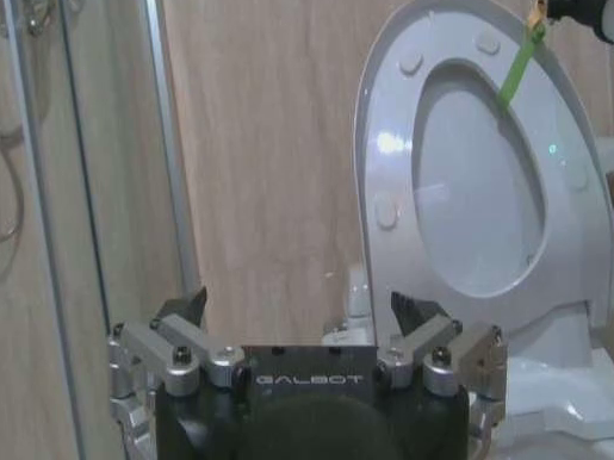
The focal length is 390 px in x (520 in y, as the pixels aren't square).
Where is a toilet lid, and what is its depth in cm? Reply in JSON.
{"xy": [484, 198], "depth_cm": 68.5}
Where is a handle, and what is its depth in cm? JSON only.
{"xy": [41, 17], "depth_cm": 60.3}
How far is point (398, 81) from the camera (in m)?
0.685
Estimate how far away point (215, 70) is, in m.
1.002
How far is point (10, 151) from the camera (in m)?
1.056
